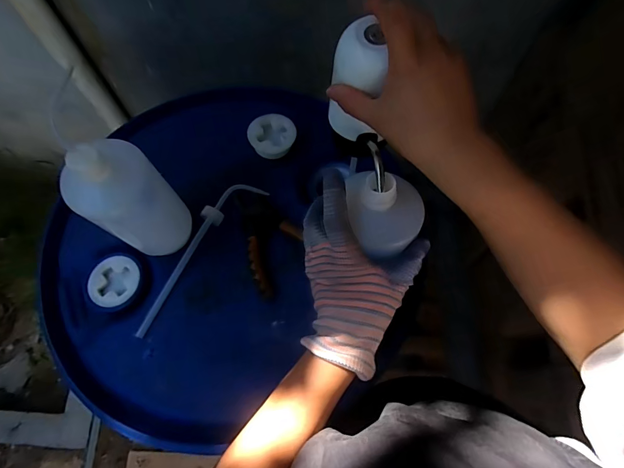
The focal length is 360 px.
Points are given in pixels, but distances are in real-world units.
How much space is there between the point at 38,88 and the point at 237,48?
885 millimetres

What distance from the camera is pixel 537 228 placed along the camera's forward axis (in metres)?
0.26

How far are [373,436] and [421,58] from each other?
0.895 feet

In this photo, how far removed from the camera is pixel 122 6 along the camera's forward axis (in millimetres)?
958

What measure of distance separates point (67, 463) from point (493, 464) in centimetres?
170.7

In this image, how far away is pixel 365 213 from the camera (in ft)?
1.09

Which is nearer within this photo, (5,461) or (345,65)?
(345,65)

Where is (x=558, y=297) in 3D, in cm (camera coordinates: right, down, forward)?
(18.3, 4.7, 27.1)

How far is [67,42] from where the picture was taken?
975 millimetres

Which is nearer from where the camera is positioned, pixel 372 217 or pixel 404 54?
pixel 404 54

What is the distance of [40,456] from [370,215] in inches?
67.36

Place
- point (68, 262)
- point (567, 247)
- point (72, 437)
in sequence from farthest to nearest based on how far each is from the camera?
point (72, 437), point (68, 262), point (567, 247)

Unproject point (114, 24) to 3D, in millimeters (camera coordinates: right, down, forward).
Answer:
(-556, -588, 1001)

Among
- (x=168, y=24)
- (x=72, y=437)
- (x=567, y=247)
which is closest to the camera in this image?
(x=567, y=247)

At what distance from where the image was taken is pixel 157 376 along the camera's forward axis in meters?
0.47

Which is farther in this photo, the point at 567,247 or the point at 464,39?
the point at 464,39

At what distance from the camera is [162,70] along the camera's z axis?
1101 millimetres

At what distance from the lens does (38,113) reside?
4.768 feet

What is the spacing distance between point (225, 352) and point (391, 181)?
0.32 meters

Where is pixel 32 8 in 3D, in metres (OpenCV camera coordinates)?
(-0.687, -0.554, 0.872)

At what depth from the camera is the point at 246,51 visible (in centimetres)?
104.8

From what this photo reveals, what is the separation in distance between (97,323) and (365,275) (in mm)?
389

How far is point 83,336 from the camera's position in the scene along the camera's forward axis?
48.2cm
